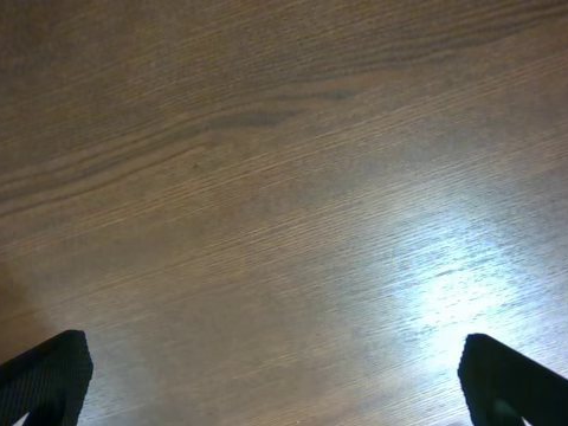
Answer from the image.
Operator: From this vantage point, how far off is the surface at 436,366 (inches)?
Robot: It's roughly 12.7 inches from the lens.
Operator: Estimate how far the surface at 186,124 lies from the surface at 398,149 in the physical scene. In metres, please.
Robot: That's roughly 0.150 metres.
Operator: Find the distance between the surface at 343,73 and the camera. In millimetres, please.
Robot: Somewhere near 260 millimetres.
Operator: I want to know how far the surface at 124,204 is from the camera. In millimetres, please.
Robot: It's about 272 millimetres away.
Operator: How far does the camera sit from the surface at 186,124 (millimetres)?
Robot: I'd say 261 millimetres.
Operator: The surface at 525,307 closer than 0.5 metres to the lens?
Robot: Yes.
